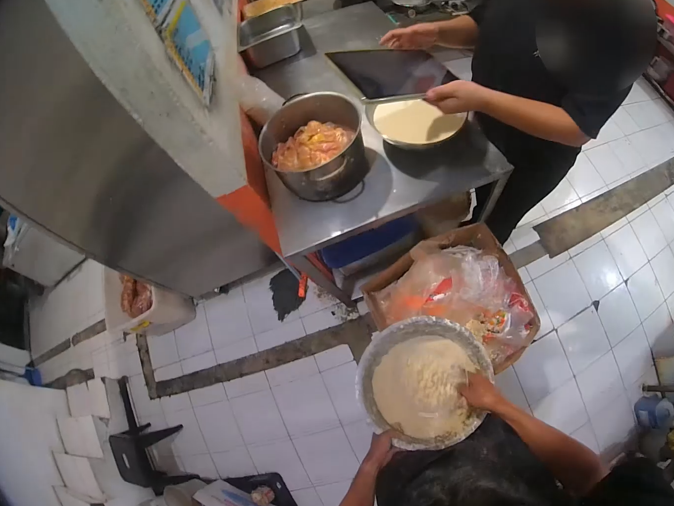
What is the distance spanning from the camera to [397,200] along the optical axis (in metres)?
0.747

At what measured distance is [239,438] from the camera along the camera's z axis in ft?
4.732

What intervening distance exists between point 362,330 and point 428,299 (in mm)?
766

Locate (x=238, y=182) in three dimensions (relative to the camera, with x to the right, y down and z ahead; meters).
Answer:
(-0.230, -0.155, 0.654)

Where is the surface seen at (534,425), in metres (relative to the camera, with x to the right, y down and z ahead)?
(0.326, 0.311, 0.383)

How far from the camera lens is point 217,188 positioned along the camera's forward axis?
65.1 cm

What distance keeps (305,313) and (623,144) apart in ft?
8.703

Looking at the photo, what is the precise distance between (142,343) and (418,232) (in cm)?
202.8

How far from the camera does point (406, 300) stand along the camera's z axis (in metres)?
0.849

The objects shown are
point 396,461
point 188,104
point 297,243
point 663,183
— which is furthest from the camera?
point 663,183

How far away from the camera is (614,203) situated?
1.396 m

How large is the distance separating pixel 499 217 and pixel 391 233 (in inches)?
17.51

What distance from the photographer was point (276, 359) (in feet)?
5.098

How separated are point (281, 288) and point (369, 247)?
2.138ft

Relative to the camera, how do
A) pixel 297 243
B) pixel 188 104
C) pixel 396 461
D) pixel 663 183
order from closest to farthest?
pixel 188 104
pixel 396 461
pixel 297 243
pixel 663 183

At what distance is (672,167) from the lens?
4.240ft

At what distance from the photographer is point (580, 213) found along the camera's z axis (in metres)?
1.429

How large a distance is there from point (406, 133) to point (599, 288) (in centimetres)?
149.5

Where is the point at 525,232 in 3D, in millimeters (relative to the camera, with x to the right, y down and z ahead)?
(1047, -113, 1464)

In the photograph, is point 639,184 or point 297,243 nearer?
point 297,243

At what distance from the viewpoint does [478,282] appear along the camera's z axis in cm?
79.0

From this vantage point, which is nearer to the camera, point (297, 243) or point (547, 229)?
point (297, 243)

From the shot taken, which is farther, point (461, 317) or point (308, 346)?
point (308, 346)
